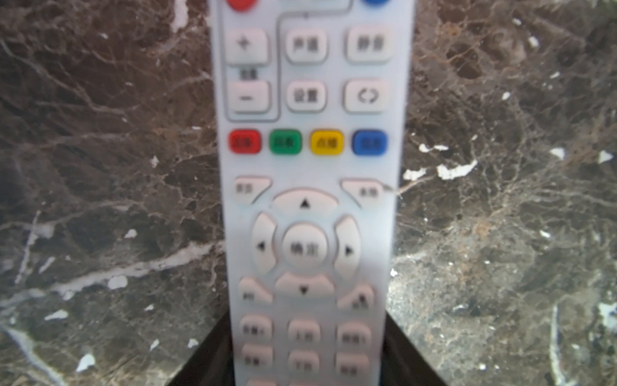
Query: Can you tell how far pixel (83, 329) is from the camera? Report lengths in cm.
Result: In this image, the depth of pixel (83, 329) is roughly 9.7 cm.
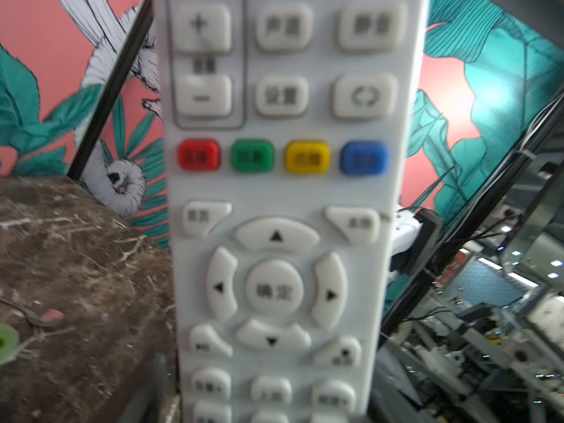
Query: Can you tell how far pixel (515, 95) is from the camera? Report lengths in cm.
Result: In this image, the depth of pixel (515, 95) is roughly 72.0 cm.
